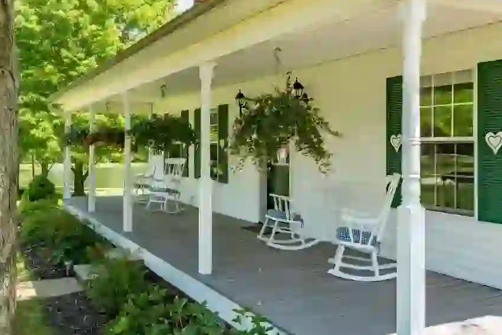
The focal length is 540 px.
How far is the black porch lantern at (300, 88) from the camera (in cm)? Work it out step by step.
Edges: (295, 78), (306, 102)
True span ~ 33.9 cm
Span in pixels = sqrt((306 - 295)**2 + (102 - 78)**2) = 26 px
Distance from the camera = focal length * true span / span in pixels = 540 * 33.9 / 26 = 704.1 cm
